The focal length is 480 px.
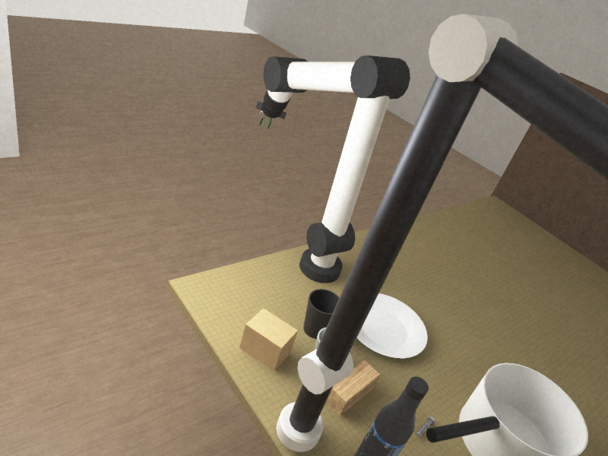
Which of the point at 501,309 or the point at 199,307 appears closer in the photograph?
the point at 199,307

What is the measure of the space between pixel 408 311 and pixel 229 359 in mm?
470

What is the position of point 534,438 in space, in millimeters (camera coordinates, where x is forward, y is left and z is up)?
(987, -472, -431)

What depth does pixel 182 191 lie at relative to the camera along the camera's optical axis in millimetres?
2539

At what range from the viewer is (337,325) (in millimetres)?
689

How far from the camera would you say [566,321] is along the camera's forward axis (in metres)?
1.35

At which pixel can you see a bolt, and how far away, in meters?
(425, 425), 0.935 meters

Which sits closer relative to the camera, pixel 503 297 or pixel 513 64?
pixel 513 64

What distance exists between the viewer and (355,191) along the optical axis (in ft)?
3.61

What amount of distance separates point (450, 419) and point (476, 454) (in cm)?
8.2

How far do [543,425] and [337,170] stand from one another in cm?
68.9

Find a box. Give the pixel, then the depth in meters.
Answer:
[268, 339], 0.932 meters

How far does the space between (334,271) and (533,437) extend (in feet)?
1.81

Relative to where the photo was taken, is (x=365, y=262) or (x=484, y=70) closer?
(x=484, y=70)

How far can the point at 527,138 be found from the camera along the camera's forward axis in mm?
1783

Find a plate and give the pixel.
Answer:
(393,329)

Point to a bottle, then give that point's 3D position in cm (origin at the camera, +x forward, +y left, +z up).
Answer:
[394, 422], at (74.8, -14.1, -30.2)

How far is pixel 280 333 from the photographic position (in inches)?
37.49

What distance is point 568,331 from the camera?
1.32 m

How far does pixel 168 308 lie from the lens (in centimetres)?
187.1

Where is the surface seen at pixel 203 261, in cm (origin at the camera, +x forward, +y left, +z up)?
(214.5, 44.7, -14.7)
